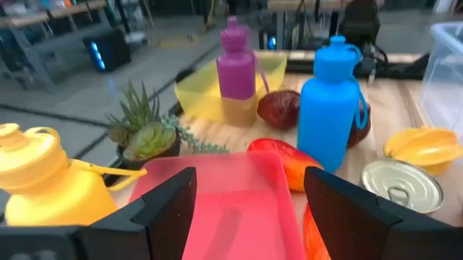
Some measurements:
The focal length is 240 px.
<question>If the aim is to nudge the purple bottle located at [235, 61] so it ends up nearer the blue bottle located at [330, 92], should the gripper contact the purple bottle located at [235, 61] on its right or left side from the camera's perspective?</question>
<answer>Left</answer>
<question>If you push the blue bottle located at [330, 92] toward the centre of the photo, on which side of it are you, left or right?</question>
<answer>Right</answer>
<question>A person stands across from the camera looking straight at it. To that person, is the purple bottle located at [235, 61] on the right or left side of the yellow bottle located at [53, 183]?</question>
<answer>Left</answer>
